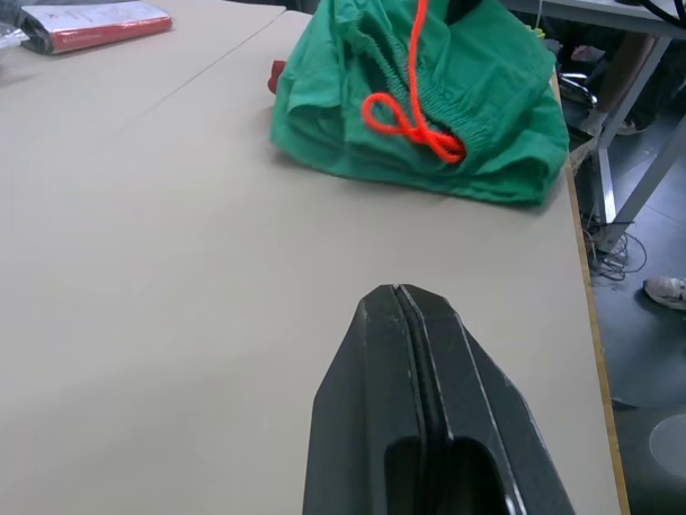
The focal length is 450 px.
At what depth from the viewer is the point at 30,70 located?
423mm

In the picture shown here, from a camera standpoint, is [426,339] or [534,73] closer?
[426,339]

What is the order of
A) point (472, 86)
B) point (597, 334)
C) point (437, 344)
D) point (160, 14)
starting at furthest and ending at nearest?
1. point (160, 14)
2. point (472, 86)
3. point (597, 334)
4. point (437, 344)

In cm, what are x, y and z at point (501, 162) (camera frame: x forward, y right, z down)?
(33.0, 11.9, -7.1)

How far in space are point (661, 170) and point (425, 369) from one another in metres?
1.456

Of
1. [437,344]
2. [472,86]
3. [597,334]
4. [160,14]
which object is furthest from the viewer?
[160,14]

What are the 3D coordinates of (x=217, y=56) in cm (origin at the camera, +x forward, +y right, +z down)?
(49.7, -14.0, -22.4)

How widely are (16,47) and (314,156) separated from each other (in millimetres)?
362

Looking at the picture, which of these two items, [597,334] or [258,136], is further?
[258,136]

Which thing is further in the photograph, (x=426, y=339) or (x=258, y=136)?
(x=258, y=136)

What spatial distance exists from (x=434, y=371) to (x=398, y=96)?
0.984 feet

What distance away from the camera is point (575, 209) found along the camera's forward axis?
33.9 cm

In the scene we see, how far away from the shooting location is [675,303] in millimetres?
1301

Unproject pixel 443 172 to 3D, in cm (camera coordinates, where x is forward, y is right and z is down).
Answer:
(33.1, 7.5, -6.3)

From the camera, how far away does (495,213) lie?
0.324m

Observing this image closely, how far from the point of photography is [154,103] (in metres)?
0.399

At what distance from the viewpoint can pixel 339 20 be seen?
0.338 m

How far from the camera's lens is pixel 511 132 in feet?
1.125

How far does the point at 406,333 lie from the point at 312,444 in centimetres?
2.2

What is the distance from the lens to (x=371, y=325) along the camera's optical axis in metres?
0.073

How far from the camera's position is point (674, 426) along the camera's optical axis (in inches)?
13.14

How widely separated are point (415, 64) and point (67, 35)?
0.363 m
